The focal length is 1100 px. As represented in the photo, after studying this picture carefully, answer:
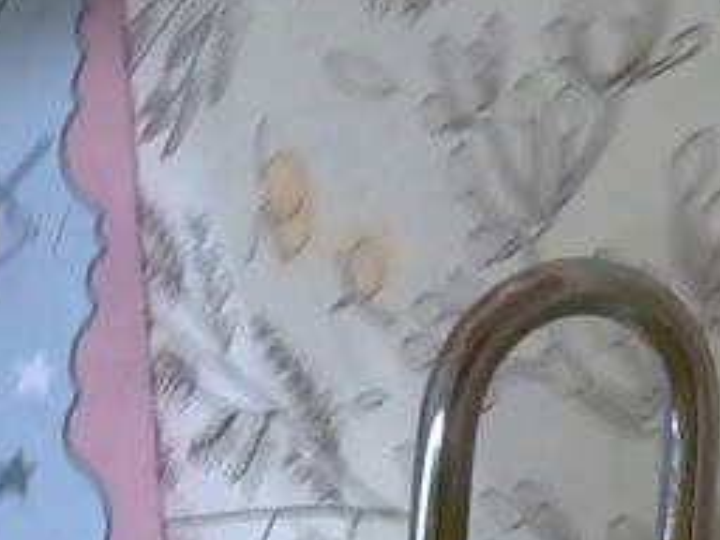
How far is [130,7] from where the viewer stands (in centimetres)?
18.1

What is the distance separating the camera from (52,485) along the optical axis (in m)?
0.174

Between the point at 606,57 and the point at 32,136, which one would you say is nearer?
the point at 606,57

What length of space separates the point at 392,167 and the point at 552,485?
0.041 meters

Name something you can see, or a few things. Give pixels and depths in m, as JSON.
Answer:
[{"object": "padlock", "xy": [572, 285], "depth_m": 0.081}]

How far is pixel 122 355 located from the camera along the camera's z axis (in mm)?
182

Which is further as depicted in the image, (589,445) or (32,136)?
(32,136)

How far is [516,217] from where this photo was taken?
111mm

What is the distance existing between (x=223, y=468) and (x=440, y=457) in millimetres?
91

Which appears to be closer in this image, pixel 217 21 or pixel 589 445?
pixel 589 445

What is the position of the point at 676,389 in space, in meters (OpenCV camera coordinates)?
(0.024, 0.009, 0.084)

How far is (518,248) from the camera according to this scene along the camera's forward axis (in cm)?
11.1

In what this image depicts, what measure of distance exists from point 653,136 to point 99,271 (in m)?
0.108

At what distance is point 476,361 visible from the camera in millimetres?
82

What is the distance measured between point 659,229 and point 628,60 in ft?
0.051

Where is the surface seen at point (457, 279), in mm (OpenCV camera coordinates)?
(11, 1, 119)

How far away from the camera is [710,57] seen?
9.1cm

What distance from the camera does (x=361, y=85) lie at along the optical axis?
0.429 feet
